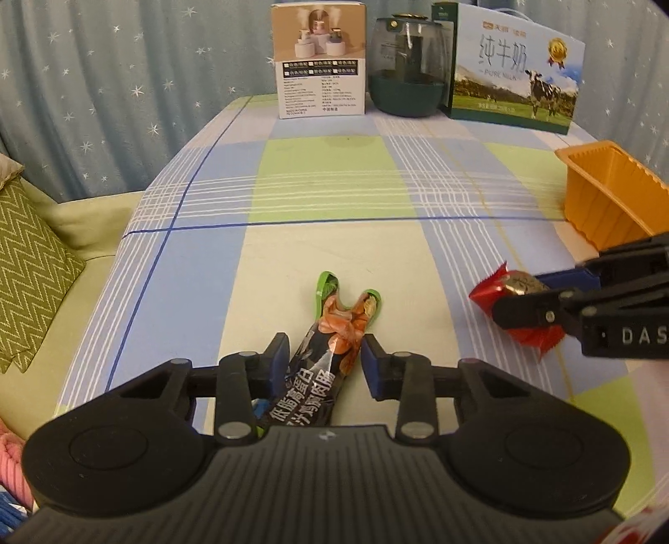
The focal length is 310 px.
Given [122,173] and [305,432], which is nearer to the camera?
[305,432]

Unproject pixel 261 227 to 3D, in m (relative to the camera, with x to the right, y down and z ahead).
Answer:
(-0.054, -0.032, 0.258)

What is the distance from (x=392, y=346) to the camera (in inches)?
7.06

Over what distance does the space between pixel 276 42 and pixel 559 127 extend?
0.523 metres

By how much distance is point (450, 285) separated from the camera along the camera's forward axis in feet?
0.688

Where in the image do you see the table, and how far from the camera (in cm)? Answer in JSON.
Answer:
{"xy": [335, 176], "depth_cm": 30.9}

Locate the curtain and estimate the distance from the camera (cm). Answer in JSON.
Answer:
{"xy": [126, 84], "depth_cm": 53.9}

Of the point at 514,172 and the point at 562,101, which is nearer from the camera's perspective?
the point at 514,172

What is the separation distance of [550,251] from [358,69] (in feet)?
1.167

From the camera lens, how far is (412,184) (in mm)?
297

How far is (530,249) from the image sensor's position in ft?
0.760

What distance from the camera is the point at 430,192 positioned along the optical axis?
287mm

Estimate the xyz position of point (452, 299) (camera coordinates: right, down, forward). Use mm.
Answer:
(86, 23, 201)

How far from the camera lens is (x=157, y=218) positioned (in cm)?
27.5

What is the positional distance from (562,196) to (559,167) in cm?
9.6

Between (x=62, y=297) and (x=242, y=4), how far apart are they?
83.5 cm

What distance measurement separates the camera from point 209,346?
0.597 feet

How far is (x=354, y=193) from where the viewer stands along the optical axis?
0.946ft

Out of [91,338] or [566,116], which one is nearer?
[91,338]

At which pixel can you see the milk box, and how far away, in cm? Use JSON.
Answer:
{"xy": [517, 69], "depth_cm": 36.8}
